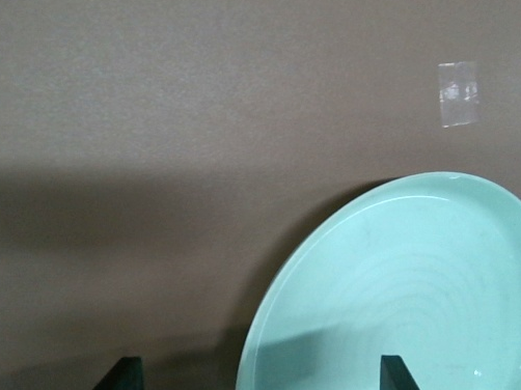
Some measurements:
Q: How far off are the gripper fingertips from the green plate located at column 434, row 271, in inches?
A: 3.8 in
